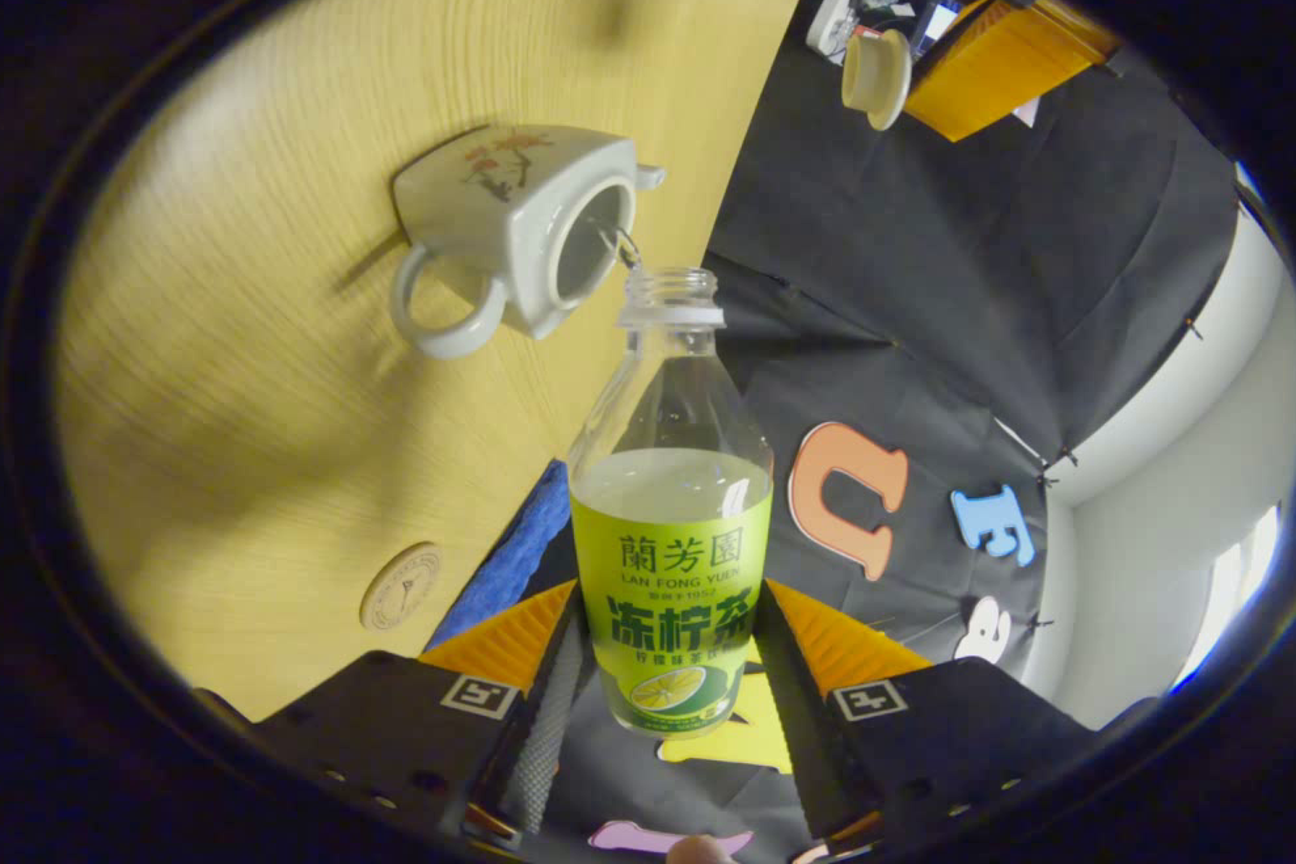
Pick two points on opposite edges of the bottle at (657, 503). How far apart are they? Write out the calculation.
Physical span ~ 5.1 cm
Edges: (571, 503), (769, 503)
Span in the image = 769 - 571 = 198 px
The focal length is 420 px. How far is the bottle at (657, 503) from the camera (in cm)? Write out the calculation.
Depth = focal length * physical span / span in the image = 420 * 5.1 / 198 = 10.8 cm
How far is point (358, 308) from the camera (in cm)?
12.1
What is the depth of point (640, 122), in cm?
24.2
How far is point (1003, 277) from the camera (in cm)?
82.5
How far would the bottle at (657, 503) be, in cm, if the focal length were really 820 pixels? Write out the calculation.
Depth = focal length * physical span / span in the image = 820 * 5.1 / 198 = 21.1 cm
